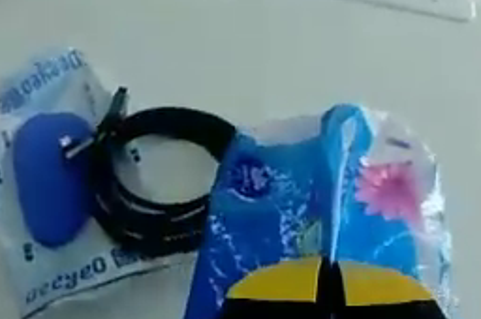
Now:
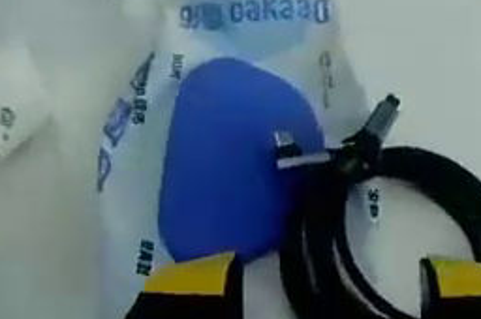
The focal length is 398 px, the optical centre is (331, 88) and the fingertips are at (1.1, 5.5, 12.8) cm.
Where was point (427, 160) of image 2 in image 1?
[155, 114]
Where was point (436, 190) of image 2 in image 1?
[172, 130]
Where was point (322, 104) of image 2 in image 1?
[91, 114]
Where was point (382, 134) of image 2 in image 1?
[122, 111]
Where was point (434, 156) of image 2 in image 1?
[158, 110]
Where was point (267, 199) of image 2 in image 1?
[76, 182]
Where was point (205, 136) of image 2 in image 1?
[35, 167]
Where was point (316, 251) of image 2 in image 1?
[106, 196]
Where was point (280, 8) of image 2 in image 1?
[50, 70]
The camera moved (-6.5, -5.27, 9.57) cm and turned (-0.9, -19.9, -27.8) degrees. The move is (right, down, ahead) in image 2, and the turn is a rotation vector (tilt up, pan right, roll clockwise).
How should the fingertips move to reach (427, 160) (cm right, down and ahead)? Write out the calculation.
Match in image 1: (155, 114)
Lens distortion: too large to triangulate
Depth ≈ 17.3 cm
Right of the camera = (x - centre x) · depth / focal length = (427 - 331) · 17.3 / 398 = 4.2 cm
Down from the camera = (y - centre y) · depth / focal length = (160 - 88) · 17.3 / 398 = 3.1 cm
Offset = (right, down, depth) - fingertips = (4.2, 3.1, 17.3) - (1.1, 5.5, 12.8) = (3.1, -2.4, 4.5) cm
Is that point where the fingertips would close? no
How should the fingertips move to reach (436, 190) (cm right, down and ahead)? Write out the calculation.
Match in image 1: (172, 130)
Lens distortion: too large to triangulate
Depth ≈ 17.1 cm
Right of the camera ≈ 4.8 cm
Down from the camera ≈ 4.6 cm
Offset = (right, down, depth) - fingertips = (4.8, 4.6, 17.1) - (1.1, 5.5, 12.8) = (3.7, -0.9, 4.3) cm
Is that point where the fingertips would close? no
